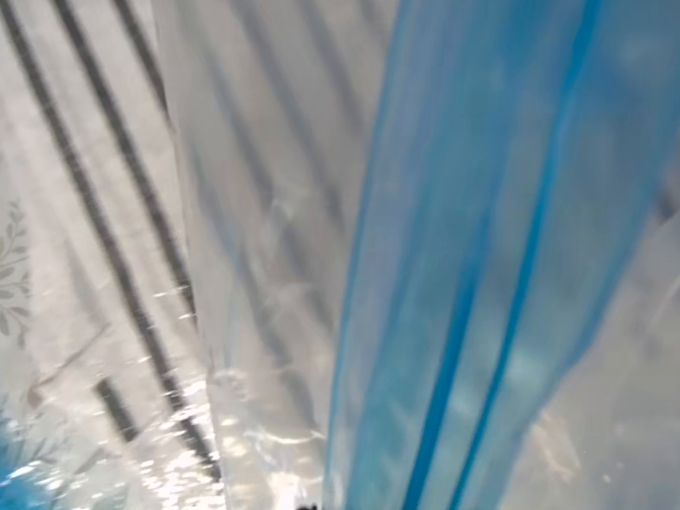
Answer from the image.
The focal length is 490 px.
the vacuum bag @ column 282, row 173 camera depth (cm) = 16.7
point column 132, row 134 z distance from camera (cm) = 17.2
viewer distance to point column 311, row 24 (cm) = 16.8
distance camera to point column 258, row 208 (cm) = 16.8
